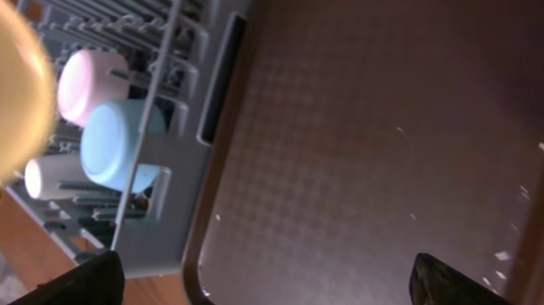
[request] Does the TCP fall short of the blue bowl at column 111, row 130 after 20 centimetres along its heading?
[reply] yes
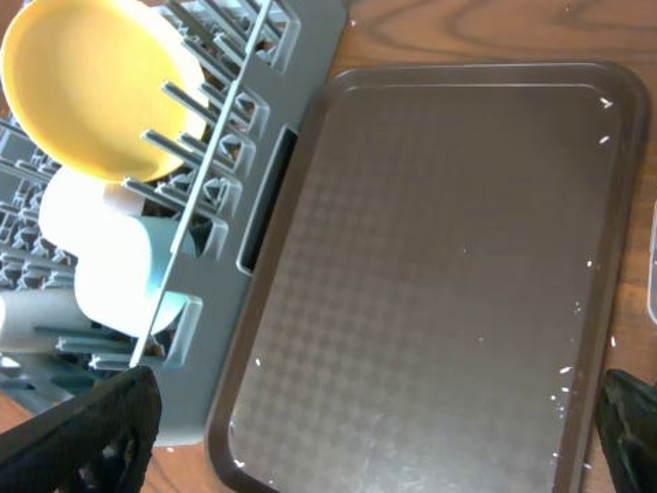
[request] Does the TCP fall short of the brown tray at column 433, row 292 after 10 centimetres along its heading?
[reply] yes
